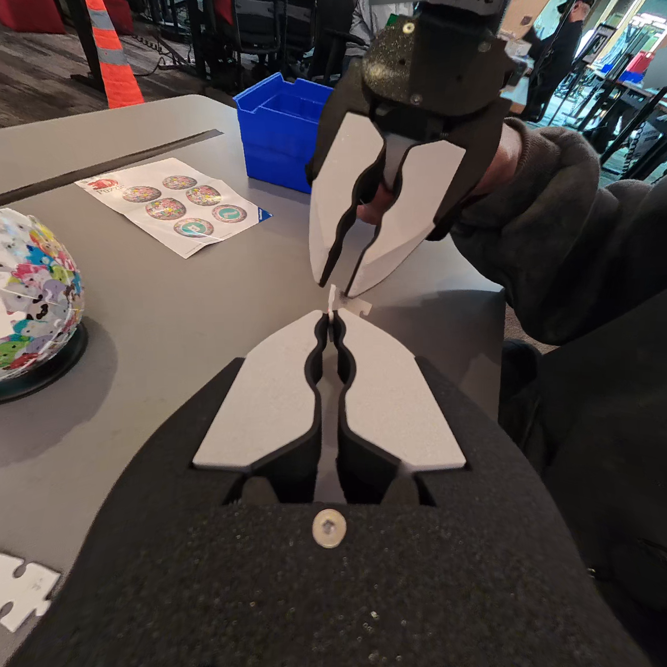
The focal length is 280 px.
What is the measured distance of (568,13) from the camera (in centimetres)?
185.7

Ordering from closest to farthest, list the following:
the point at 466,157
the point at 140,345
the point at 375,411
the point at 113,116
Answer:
the point at 375,411 < the point at 466,157 < the point at 140,345 < the point at 113,116

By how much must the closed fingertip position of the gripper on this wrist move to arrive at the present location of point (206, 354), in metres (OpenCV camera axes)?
(-0.114, 0.028, 0.109)

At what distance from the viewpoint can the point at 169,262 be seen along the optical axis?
1.023ft

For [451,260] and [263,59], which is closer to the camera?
[451,260]

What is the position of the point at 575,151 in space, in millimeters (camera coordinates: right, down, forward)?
(184, -138, 212)

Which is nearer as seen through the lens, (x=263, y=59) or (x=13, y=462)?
(x=13, y=462)

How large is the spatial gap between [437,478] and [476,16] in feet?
0.676

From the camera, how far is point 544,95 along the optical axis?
8.345 ft

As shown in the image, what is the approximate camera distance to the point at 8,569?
0.150 meters

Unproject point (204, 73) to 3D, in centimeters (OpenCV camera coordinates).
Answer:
(-124.4, -250.3, 269.7)

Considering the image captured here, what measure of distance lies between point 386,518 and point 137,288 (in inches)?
12.60

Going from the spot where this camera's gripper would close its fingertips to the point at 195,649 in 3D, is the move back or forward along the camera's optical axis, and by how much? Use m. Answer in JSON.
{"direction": "back", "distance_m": 0.106}

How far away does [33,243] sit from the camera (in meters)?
0.166

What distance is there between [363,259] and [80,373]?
240 mm

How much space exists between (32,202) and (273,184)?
30.3 centimetres

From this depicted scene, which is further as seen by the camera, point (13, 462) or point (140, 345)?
point (140, 345)

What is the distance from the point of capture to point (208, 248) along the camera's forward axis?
0.339 m

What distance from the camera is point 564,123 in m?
4.005

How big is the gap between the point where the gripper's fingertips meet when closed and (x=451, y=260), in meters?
0.350

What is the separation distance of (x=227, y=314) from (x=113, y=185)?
0.277 m

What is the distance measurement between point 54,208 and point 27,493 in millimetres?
321

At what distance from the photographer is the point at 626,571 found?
163 millimetres

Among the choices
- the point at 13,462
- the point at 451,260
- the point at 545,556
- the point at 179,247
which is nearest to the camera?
the point at 545,556

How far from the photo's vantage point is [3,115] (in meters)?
1.642

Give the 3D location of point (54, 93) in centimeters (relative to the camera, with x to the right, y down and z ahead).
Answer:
(-192.5, -165.4, 193.2)

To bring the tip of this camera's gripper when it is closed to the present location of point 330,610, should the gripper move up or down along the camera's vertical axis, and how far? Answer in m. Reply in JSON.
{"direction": "down", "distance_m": 0.050}
